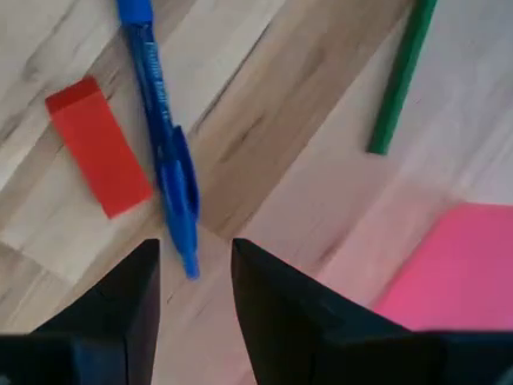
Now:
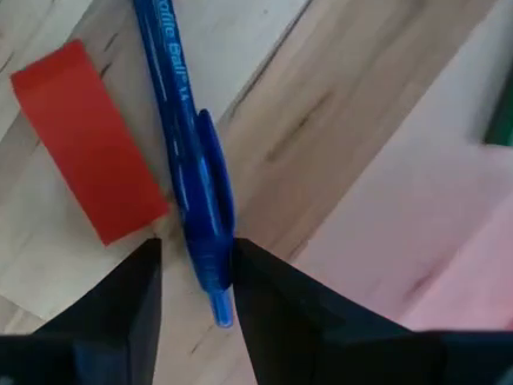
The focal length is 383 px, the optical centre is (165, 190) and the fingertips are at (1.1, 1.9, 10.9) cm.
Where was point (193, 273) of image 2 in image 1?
[171, 240]
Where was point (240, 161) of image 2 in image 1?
[202, 161]
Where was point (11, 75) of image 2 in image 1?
[45, 99]
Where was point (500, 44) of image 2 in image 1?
[373, 87]
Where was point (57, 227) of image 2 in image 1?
[73, 206]
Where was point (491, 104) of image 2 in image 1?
[369, 127]
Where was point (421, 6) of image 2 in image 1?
[321, 62]
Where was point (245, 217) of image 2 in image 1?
[205, 200]
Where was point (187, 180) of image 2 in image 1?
[168, 176]
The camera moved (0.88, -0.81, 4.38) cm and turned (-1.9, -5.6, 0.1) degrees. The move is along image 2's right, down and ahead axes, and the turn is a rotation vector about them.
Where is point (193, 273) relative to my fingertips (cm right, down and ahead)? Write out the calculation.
Same point in image 1: (171, 240)
Lens distortion: small
With the camera's turn undone = (171, 240) rotated by (1.9, 5.6, -0.1) degrees = (209, 227)
Parallax in y = 227 − 273 = -46 px
Pixels from centre = 227 − 190 = 37 px
Depth = (focal length × move down − pixels from centre × move ahead) / parallax = (383 × (-0.81) − 37 × 4.38) / (-46) = (-310.23 − 162.06) / (-46) = -472.29 / (-46) = 10.3 cm
Right of the camera = (x − centre x) × depth / focal length = (193 − 165) × 10.3 / 383 = 0.8 cm
Down from the camera = (y − centre y) × depth / focal length = (273 − 190) × 10.3 / 383 = 2.2 cm
From the fingertips = (right, down, depth) − fingertips = (0.8, 2.2, 10.3) − (1.1, 1.9, 10.9) = (-0.3, 0.3, -0.6) cm
If I closed now, would that point be between the fingertips? yes
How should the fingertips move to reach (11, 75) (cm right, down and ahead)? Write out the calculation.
Same point in image 1: (45, 99)
Lens distortion: small
With the camera's turn undone = (45, 99) rotated by (1.9, 5.6, -0.1) degrees = (84, 88)
Parallax in x = 84 − 11 = 73 px
Pixels from centre = 84 − 165 = -81 px
Depth = (focal length × move right − pixels from centre × move ahead) / parallax = (383 × 0.88 − (-81) × 4.38) / 73 = (337.04 − (-354.78)) / 73 = 691.82 / 73 = 9.5 cm
Right of the camera = (x − centre x) × depth / focal length = (11 − 165) × 9.5 / 383 = -3.8 cm
Down from the camera = (y − centre y) × depth / focal length = (75 − 190) × 9.5 / 383 = -2.9 cm
From the fingertips = (right, down, depth) − fingertips = (-3.8, -2.9, 9.5) − (1.1, 1.9, 10.9) = (-4.9, -4.8, -1.4) cm
If I closed now, would that point be between the fingertips? no
